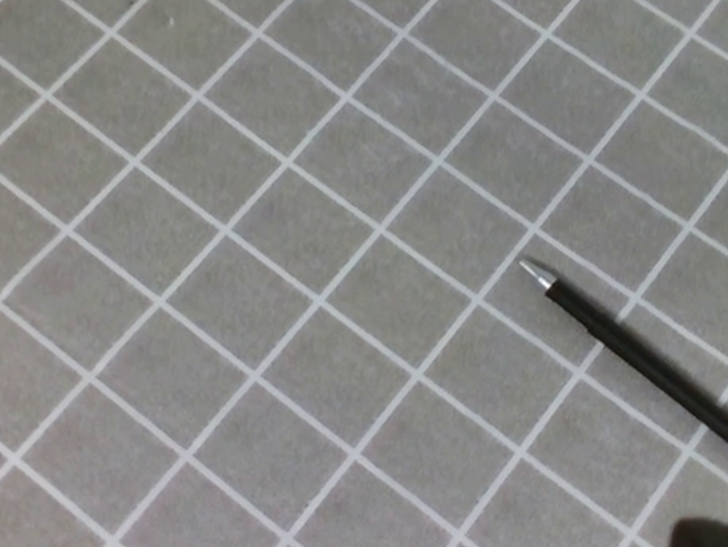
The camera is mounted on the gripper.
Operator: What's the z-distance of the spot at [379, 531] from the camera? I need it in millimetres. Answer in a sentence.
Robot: Seen from the camera, the spot at [379, 531] lies at a depth of 392mm.
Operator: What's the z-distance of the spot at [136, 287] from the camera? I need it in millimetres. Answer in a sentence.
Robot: Seen from the camera, the spot at [136, 287] lies at a depth of 424mm.
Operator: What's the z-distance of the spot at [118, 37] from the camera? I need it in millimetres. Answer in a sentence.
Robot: Seen from the camera, the spot at [118, 37] lies at a depth of 469mm.
